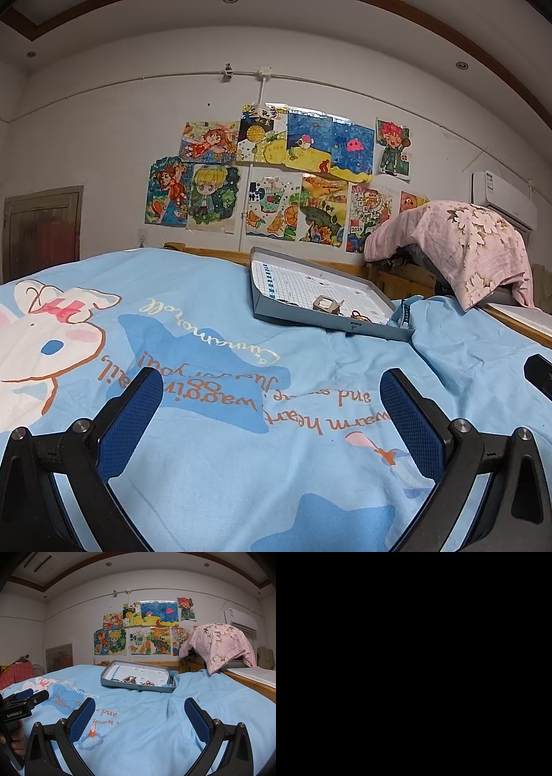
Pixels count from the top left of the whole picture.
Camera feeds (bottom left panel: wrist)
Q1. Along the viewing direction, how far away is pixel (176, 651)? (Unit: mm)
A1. 1303 mm

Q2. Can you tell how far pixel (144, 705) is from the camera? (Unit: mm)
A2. 338 mm

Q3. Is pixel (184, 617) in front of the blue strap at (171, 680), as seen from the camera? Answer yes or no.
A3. No

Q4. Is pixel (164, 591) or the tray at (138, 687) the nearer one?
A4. The tray at (138, 687)

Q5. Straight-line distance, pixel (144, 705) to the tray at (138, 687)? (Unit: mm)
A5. 128 mm

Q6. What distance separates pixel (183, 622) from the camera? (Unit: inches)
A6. 48.4 in

